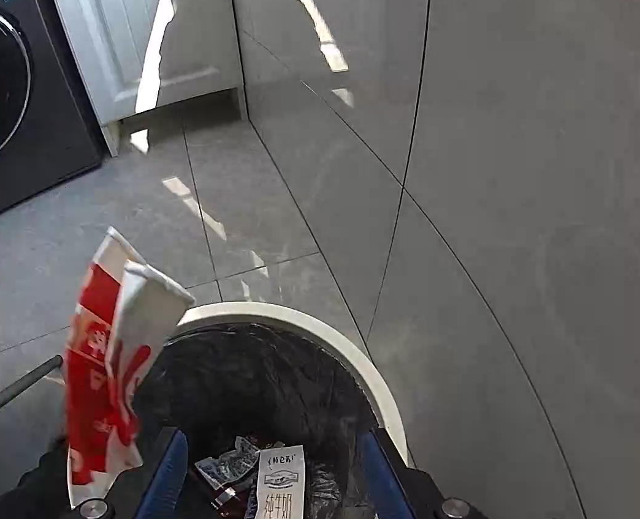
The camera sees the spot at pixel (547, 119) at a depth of 167mm.
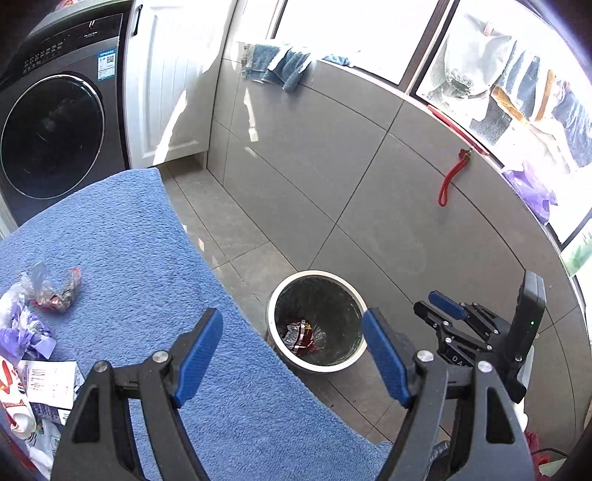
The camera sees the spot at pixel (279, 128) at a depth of 632mm.
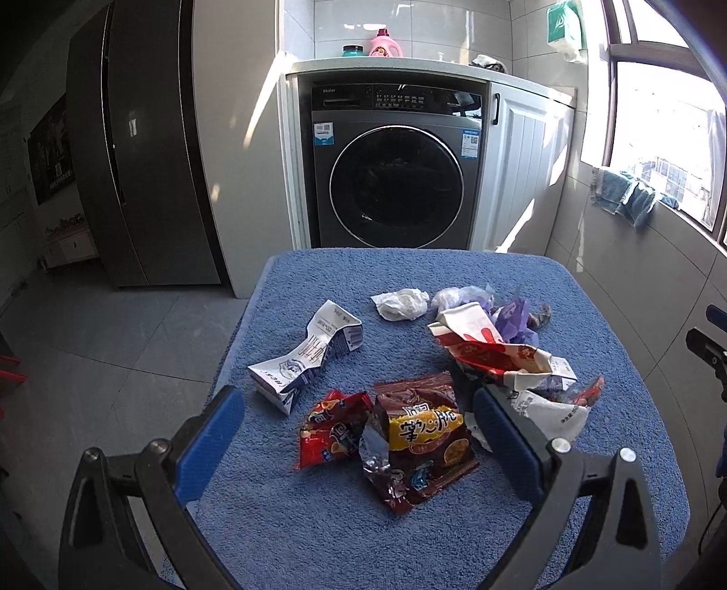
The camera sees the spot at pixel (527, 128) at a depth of 752mm.
